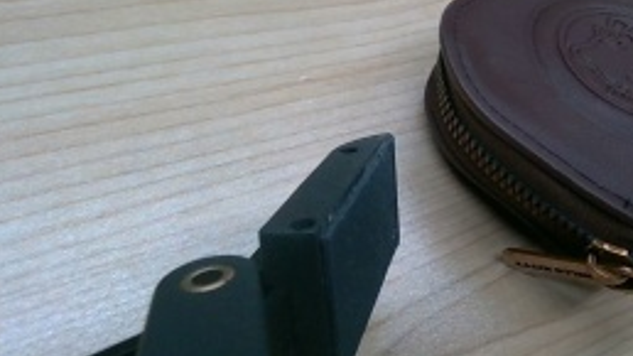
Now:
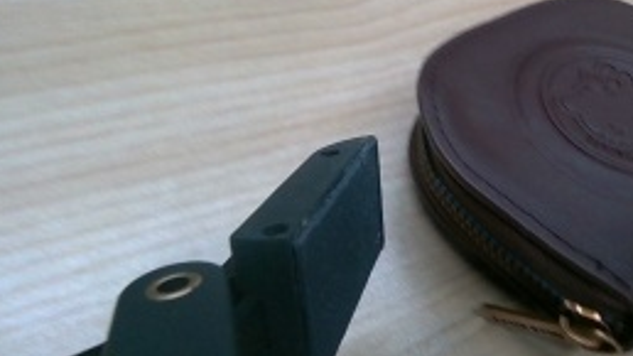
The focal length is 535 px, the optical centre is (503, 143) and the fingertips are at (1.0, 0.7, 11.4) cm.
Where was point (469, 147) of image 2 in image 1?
[493, 92]
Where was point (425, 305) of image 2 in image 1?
[448, 252]
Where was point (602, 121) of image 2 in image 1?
[618, 72]
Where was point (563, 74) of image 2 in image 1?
[577, 29]
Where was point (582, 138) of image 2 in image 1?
[601, 87]
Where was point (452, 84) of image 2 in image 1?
[473, 33]
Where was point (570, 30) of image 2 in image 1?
out of view
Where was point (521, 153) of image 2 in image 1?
[544, 99]
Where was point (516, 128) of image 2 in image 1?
[537, 76]
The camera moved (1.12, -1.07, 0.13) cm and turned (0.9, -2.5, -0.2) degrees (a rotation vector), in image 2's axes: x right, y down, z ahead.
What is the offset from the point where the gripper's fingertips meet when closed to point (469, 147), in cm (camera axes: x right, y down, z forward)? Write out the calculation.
Match in image 1: (493, 92)
Lens distortion: small
Corrected for the turn = (493, 92) rotated by (-0.9, 2.5, 0.2) degrees = (517, 100)
Shift in x = 517 - 469 = 48 px
Pixels from centre = 517 - 503 = 14 px
Depth = (focal length · move right - pixels from centre · move ahead) / shift = (535 · 1.12 - 14 · 0.13) / 48 = (599.2 - 1.82) / 48 = 597.38 / 48 = 12.4 cm
Right of the camera = (x - centre x) · depth / focal length = (469 - 503) · 12.4 / 535 = -0.8 cm
Down from the camera = (y - centre y) · depth / focal length = (147 - 143) · 12.4 / 535 = 0.1 cm
Offset = (right, down, depth) - fingertips = (-0.8, 0.1, 12.4) - (1.0, 0.7, 11.4) = (-1.8, -0.6, 1.0) cm
Between the fingers? maybe
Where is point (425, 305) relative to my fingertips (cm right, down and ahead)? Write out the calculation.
Match in image 1: (448, 252)
Lens distortion: small
Corrected for the turn = (448, 252) rotated by (-0.9, 2.5, 0.2) degrees = (471, 260)
Shift in x = 471 - 425 = 46 px
Pixels from centre = 471 - 503 = -32 px
Depth = (focal length · move right - pixels from centre · move ahead) / shift = (535 · 1.12 - (-32) · 0.13) / 46 = (599.2 - (-4.16)) / 46 = 603.36 / 46 = 13.1 cm
Right of the camera = (x - centre x) · depth / focal length = (425 - 503) · 13.1 / 535 = -1.9 cm
Down from the camera = (y - centre y) · depth / focal length = (305 - 143) · 13.1 / 535 = 4.0 cm
Offset = (right, down, depth) - fingertips = (-1.9, 4.0, 13.1) - (1.0, 0.7, 11.4) = (-2.9, 3.3, 1.7) cm
Between the fingers? no
